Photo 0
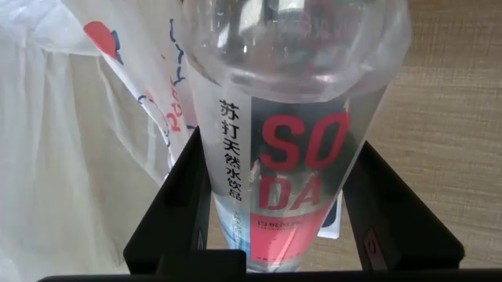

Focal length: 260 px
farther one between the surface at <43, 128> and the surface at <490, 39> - The surface at <43, 128>
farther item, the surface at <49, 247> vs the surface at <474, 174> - The surface at <49, 247>
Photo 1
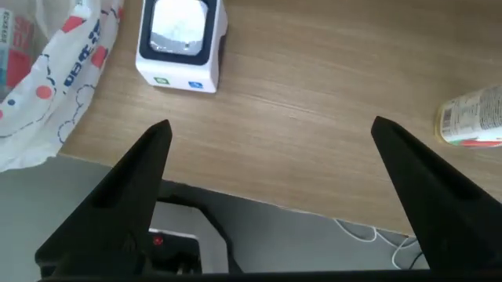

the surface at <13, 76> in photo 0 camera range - 24.2 centimeters
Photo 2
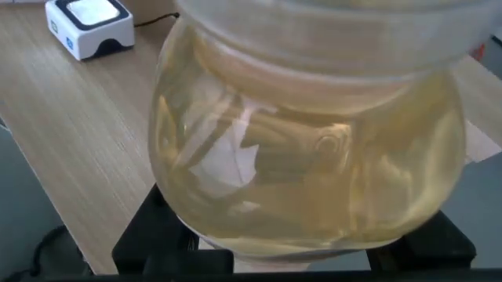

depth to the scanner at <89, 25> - 44.0 centimeters
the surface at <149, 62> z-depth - 54.1 centimeters
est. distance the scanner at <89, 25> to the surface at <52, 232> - 80.8 centimeters
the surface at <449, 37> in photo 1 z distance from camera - 37.5 centimeters
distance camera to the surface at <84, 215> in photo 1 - 6.9 centimeters
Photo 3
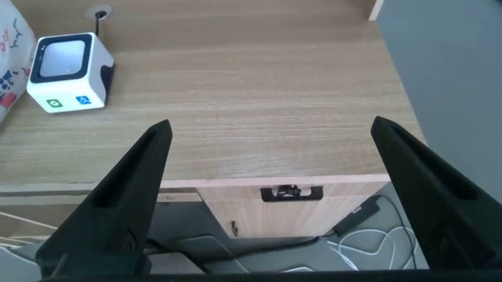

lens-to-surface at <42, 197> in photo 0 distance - 26.0 centimeters
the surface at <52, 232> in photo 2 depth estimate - 89.2 centimeters
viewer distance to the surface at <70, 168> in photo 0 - 27.6 centimeters
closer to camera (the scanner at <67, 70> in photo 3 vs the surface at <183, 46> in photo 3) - The scanner at <67, 70> in photo 3
